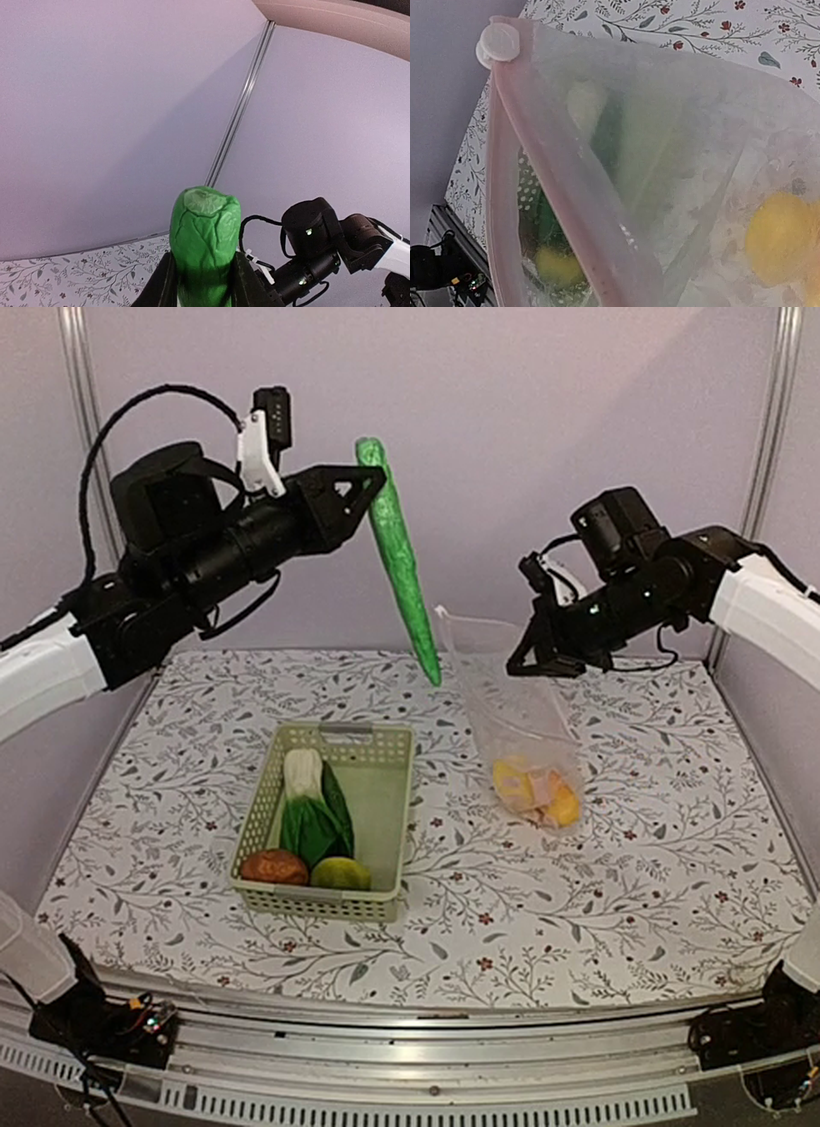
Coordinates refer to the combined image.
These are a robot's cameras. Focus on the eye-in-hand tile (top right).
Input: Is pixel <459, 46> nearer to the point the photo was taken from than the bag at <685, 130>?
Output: no
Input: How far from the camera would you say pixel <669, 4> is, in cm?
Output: roughly 43.6 centimeters
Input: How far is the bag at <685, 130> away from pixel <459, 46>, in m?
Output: roughly 0.596 meters
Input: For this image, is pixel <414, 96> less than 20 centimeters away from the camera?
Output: no
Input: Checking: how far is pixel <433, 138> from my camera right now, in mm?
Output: roughly 665 millimeters
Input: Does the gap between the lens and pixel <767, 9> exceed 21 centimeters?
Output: yes
